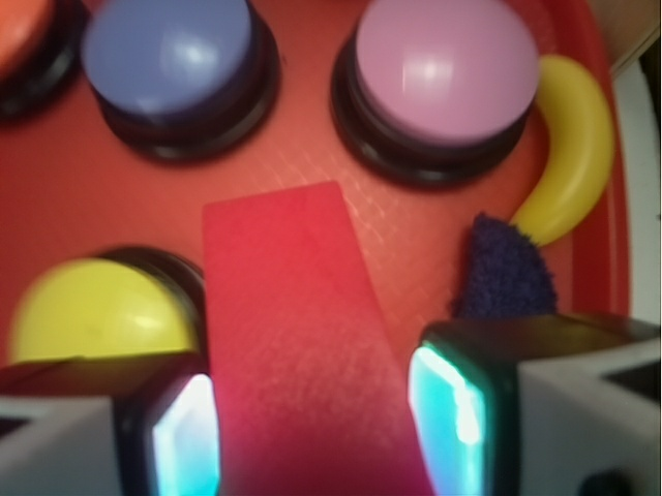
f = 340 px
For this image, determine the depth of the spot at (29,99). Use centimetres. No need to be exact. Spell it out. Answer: Sixteen centimetres
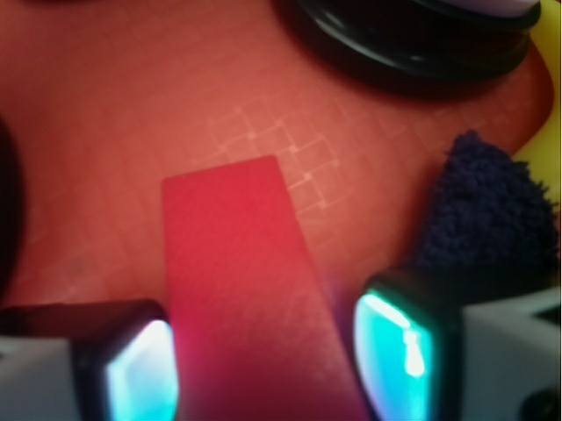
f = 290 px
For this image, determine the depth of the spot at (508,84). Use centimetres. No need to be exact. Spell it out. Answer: Nine centimetres
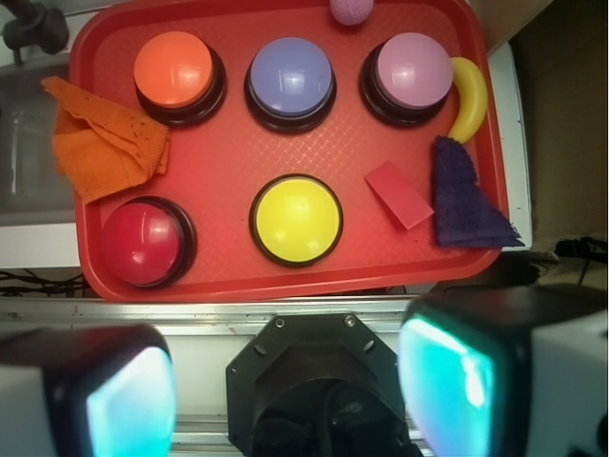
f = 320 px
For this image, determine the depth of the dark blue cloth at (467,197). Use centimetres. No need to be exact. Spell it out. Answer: Twenty-nine centimetres
